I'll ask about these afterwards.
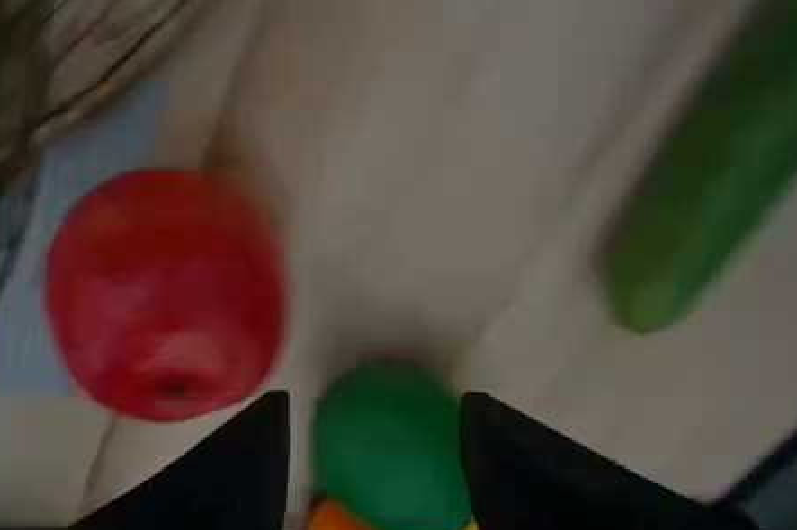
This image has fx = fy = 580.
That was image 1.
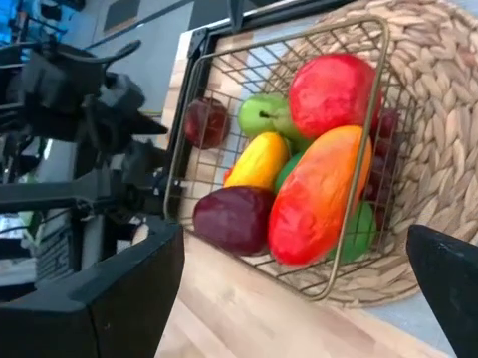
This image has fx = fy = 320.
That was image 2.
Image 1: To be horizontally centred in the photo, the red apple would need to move right.
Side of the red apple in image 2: right.
